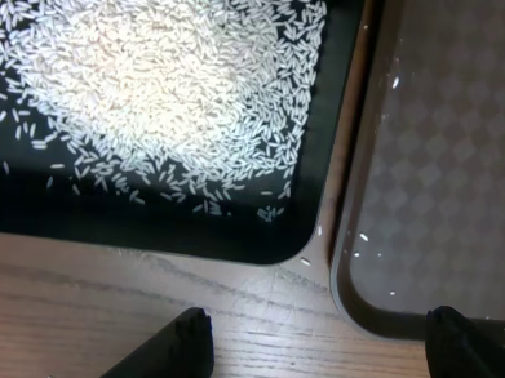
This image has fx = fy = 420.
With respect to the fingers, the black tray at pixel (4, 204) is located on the left.
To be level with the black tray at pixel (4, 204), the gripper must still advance 11.2 centimeters.
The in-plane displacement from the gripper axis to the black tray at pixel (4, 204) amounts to 15.7 centimeters to the left and 3.1 centimeters down.
